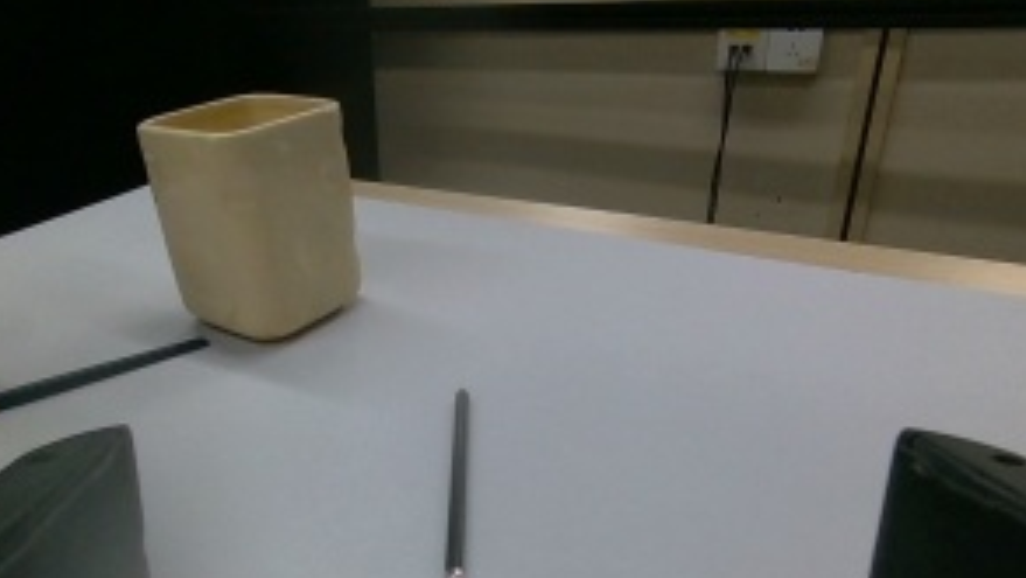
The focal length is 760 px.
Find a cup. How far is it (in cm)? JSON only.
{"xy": [253, 208], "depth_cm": 36.1}
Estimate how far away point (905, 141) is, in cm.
128.1
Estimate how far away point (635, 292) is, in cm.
42.0
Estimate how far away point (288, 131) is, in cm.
36.0
